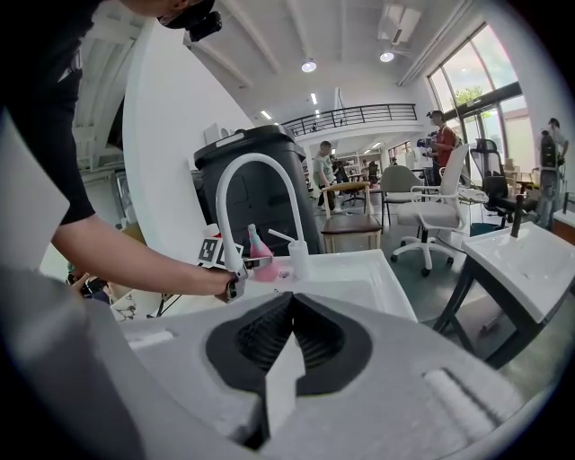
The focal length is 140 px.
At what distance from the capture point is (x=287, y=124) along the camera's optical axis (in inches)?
199.11

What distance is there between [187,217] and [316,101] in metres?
6.551

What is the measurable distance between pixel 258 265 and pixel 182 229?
0.418 m

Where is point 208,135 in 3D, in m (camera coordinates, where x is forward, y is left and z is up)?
(1.628, 1.209, 1.366)

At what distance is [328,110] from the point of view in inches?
180.58

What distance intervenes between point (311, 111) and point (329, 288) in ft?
22.055

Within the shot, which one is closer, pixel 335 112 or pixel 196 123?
pixel 196 123

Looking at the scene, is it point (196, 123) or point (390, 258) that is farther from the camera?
point (196, 123)

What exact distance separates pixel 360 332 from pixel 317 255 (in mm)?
433

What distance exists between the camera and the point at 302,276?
1.332 feet

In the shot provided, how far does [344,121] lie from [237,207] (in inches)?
239.81

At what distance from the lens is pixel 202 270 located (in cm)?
25.2

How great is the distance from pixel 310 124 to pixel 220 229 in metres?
6.439

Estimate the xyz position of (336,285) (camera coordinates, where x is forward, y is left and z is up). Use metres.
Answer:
(0.347, -0.128, -0.162)

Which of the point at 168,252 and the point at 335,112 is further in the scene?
the point at 335,112

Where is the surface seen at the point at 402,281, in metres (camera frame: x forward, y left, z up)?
(0.801, -0.844, -0.412)

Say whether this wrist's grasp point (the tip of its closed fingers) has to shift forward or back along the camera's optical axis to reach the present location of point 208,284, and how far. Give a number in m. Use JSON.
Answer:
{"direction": "forward", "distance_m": 0.146}

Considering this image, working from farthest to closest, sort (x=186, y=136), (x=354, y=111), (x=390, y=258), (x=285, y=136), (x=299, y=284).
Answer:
(x=354, y=111), (x=186, y=136), (x=390, y=258), (x=285, y=136), (x=299, y=284)

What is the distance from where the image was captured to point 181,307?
0.341m

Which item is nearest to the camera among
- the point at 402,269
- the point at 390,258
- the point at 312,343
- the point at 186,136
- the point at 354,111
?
the point at 312,343

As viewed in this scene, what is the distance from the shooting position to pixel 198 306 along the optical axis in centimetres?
34.7

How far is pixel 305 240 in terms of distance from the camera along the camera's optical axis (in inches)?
27.13

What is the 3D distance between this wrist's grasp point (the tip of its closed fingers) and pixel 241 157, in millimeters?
213

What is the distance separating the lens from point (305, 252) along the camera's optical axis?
0.388 meters

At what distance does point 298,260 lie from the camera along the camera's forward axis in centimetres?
39.4

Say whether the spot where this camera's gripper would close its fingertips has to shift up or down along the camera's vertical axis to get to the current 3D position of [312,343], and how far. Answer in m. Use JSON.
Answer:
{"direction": "down", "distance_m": 0.026}

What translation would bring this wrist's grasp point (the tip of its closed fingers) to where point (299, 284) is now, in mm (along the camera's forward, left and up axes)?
(283, -36, -121)
